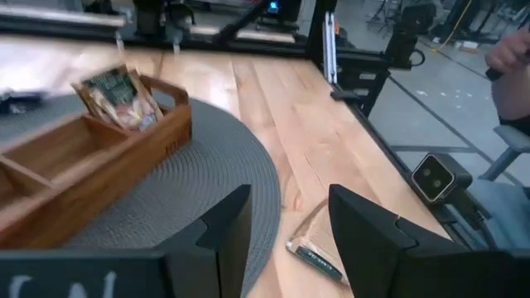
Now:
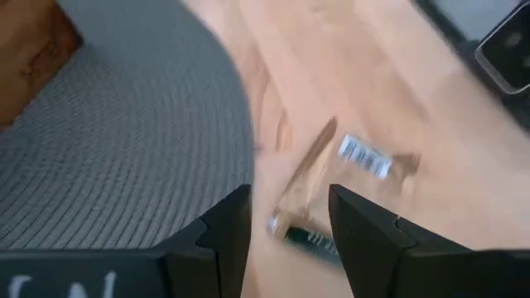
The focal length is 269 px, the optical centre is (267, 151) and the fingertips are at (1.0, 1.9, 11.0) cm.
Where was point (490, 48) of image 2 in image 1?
[417, 176]
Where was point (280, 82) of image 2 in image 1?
[297, 176]
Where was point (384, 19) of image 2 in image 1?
[362, 154]
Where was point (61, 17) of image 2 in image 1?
[190, 123]
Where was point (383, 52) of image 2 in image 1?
[359, 171]
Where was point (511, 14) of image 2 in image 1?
[424, 159]
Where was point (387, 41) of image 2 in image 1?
[362, 166]
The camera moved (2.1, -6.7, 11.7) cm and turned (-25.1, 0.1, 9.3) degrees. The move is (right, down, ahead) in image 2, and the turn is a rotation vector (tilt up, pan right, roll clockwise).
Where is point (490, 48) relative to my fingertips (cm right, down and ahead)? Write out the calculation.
Match in image 1: (417, 176)
Lens distortion: small
Corrected for the turn = (417, 176) rotated by (25.1, -0.1, -9.3) degrees = (420, 27)
Shift in x = 420 - 490 = -70 px
Pixels from centre = 420 - 267 = 153 px
Depth = (focal length * move right - pixels from centre * move ahead) / shift = (269 * 2.1 - 153 * 11.7) / (-70) = (564.9 - 1790.1) / (-70) = -1225.2 / (-70) = 17.5 cm
Right of the camera: about 14.8 cm
Down from the camera: about -6.8 cm
From the fingertips = (right, down, depth) - fingertips = (14.8, -6.8, 17.5) - (1.0, 1.9, 11.0) = (13.8, -8.7, 6.5) cm
Is that point where the fingertips would close? no
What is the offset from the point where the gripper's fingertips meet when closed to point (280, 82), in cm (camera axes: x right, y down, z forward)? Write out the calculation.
Match in image 1: (297, 176)
Lens distortion: small
Corrected for the turn = (297, 176) rotated by (25.1, -0.1, -9.3) degrees = (292, 49)
Shift in y = 49 - 82 = -33 px
Pixels from centre = 49 - 151 = -102 px
Depth = (focal length * move down - pixels from centre * move ahead) / shift = (269 * (-6.7) - (-102) * 11.7) / (-33) = (-1802.3 - (-1193.4)) / (-33) = -608.9 / (-33) = 18.5 cm
Right of the camera = (x - centre x) * depth / focal length = (280 - 267) * 18.5 / 269 = 0.9 cm
Down from the camera = (y - centre y) * depth / focal length = (82 - 151) * 18.5 / 269 = -4.7 cm
From the fingertips = (right, down, depth) - fingertips = (0.9, -4.7, 18.5) - (1.0, 1.9, 11.0) = (-0.1, -6.6, 7.5) cm
Is that point where the fingertips would close? no
